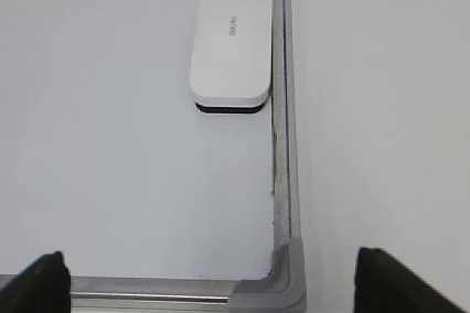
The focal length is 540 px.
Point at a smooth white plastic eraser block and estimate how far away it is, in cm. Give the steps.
Position in the image: (230, 71)
Edges: (194, 46), (270, 48)
Apparent size = √((270 − 194)² + (48 − 46)²) = 76 px
True size ≈ 6.1 cm
Distance from the camera = focal length × true size / apparent size = 540 × 6.1 / 76 = 43.3 cm
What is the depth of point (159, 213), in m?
0.372
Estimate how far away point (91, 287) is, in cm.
34.2
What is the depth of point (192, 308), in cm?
33.4
